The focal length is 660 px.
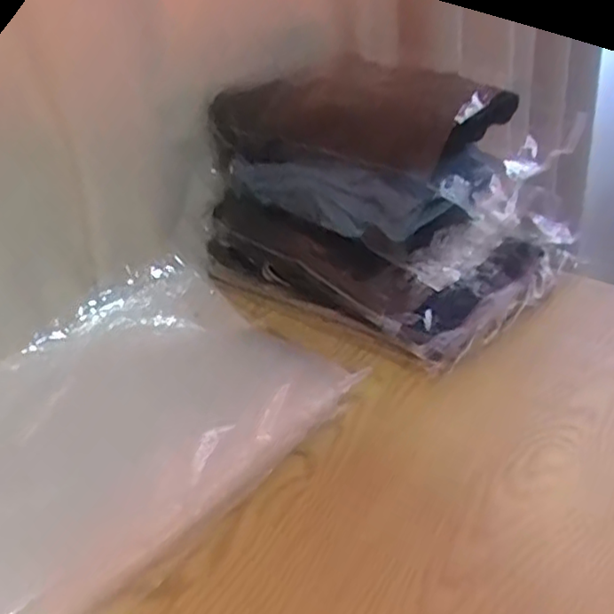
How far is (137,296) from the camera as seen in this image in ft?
2.300

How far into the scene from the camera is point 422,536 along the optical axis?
1.563 ft

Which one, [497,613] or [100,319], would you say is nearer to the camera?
[497,613]

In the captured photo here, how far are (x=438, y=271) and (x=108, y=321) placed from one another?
1.130ft

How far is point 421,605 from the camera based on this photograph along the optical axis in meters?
0.439

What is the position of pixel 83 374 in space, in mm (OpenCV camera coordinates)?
(-220, 67, 647)

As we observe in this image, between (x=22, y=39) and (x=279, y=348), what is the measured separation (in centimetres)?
37.2

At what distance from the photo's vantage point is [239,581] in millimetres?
465

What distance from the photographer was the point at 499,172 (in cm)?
65.2

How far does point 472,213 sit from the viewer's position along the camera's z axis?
67.2 cm

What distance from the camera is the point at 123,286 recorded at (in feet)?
2.348

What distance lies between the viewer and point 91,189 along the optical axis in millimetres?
685

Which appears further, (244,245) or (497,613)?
(244,245)

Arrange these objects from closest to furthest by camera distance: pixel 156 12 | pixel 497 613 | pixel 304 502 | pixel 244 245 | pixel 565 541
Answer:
pixel 497 613
pixel 565 541
pixel 304 502
pixel 156 12
pixel 244 245

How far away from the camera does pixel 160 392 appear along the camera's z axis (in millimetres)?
621

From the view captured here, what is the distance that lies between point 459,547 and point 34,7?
585 millimetres

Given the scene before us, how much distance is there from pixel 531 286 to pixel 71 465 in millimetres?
498

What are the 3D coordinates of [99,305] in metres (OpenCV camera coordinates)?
(-0.220, -0.001, 0.697)

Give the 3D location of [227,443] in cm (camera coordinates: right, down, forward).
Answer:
(-6.6, 11.3, 54.3)

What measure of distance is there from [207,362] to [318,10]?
61.8 centimetres

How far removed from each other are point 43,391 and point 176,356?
0.428 ft

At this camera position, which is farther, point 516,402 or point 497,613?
point 516,402

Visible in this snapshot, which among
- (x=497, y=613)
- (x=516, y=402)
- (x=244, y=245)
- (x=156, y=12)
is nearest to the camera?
(x=497, y=613)
